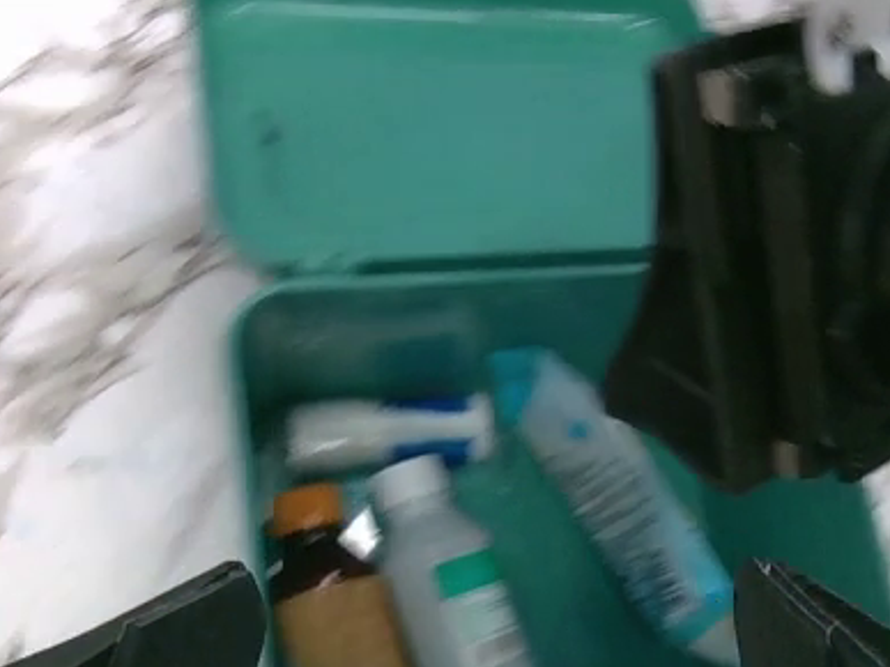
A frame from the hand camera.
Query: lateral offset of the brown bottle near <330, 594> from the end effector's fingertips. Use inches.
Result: Left 2.8in.
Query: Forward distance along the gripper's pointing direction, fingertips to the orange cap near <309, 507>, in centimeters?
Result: 13.4cm.
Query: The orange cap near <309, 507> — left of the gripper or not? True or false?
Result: True.
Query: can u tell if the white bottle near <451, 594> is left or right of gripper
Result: Left.
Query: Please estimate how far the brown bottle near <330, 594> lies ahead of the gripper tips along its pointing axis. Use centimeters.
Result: 10.1cm.
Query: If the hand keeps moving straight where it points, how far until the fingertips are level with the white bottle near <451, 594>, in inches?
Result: 4.2in.
